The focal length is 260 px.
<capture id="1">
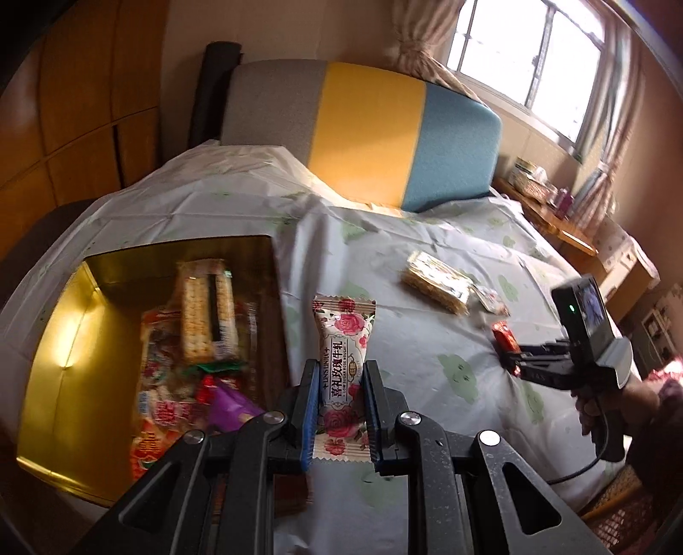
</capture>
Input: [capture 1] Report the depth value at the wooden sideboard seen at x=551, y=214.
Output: That's 94.2 cm.
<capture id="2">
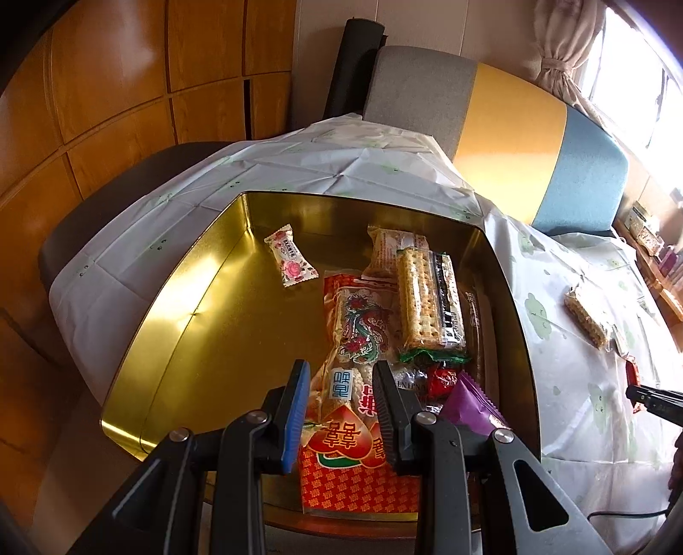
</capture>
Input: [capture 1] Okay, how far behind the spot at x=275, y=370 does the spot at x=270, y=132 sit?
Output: Estimated 60.6 cm.
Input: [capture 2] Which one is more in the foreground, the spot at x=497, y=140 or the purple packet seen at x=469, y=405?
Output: The closer one is the purple packet seen at x=469, y=405.
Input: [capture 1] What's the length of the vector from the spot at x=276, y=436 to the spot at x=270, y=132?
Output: approx 102.6 cm
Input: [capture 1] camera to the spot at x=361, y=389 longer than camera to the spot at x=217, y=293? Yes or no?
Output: no
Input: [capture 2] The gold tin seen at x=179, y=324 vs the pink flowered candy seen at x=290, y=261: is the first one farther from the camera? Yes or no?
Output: no
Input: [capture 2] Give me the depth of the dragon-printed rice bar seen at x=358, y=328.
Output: I'd say 19.5 cm.
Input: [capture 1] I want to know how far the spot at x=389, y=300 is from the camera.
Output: 32.8 cm, roughly.
